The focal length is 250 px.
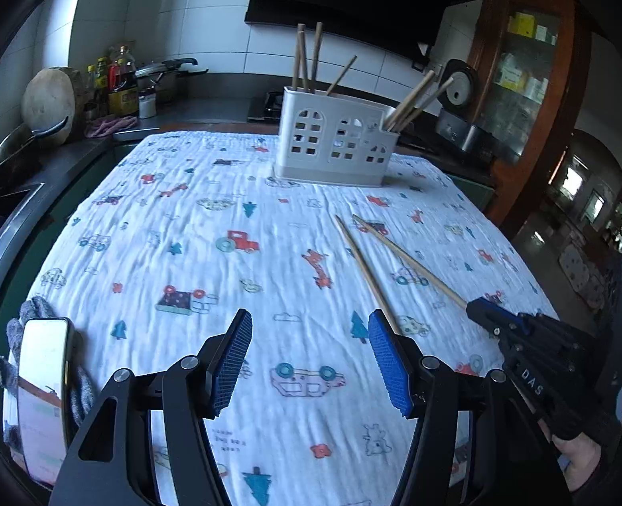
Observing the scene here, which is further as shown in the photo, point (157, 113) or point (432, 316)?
point (157, 113)

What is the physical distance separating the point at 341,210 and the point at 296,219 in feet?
0.225

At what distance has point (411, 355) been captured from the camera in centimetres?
8.0

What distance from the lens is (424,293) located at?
0.821 feet

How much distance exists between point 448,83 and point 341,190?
9.59 inches

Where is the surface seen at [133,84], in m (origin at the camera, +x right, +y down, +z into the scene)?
(-0.627, -0.595, 0.536)

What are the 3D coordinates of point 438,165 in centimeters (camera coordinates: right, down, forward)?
(48.4, -32.9, 80.1)

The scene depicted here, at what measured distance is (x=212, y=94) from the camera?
892 millimetres

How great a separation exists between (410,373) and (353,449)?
115 mm

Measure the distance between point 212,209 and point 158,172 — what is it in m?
0.160

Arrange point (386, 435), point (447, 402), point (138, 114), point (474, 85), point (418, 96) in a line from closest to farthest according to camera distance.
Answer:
point (447, 402), point (386, 435), point (418, 96), point (138, 114), point (474, 85)

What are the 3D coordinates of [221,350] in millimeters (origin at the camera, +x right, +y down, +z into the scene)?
(-33, 36, 81)

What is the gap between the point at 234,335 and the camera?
0.093m

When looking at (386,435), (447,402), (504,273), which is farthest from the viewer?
(504,273)

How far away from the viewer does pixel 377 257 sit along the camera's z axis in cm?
27.7

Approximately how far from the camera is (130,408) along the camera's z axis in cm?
4.9

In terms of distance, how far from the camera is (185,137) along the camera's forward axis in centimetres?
45.8

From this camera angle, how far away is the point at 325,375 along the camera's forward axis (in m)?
0.171

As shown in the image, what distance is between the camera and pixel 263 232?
0.897 feet

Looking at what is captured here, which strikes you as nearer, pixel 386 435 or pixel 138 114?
pixel 386 435

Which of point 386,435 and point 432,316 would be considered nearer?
point 386,435

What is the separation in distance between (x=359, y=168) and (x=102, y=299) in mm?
396

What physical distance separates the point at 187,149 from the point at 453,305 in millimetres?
518
